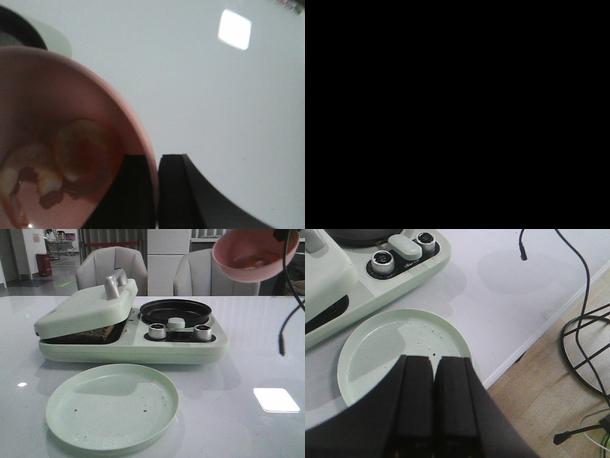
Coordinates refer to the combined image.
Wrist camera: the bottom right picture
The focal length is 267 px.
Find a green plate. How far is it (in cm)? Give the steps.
Pixel: (380, 342)
Endpoints: (337, 368), (455, 328)
Span in the image = √((455 − 337)² + (368 − 328)²) = 125 px
Physical span ≈ 17.8 cm
Distance = focal length × physical span ÷ span in the image = 267 × 17.8 ÷ 125 = 38.0 cm
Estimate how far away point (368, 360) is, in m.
0.38
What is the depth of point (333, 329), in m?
0.36
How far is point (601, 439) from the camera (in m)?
1.15
